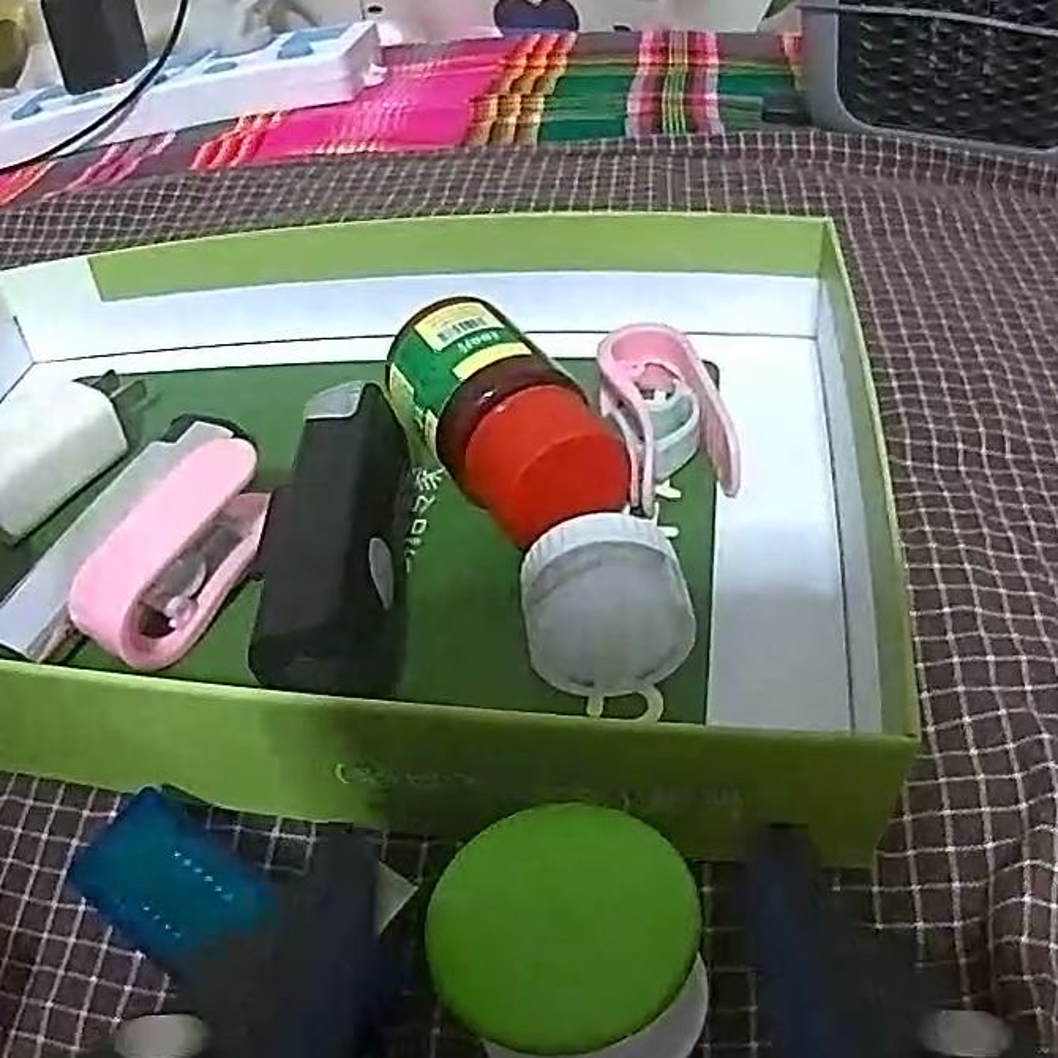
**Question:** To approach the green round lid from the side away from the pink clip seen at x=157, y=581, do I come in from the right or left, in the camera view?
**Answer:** Right

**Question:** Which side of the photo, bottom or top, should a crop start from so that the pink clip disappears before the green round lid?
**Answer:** Top

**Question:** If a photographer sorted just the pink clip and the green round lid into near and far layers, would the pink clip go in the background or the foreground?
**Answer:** The background

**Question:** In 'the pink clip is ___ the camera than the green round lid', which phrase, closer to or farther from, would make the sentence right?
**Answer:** Farther from

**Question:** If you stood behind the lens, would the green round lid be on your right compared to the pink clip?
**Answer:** Yes

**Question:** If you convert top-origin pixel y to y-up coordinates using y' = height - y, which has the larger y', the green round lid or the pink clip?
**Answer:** The pink clip

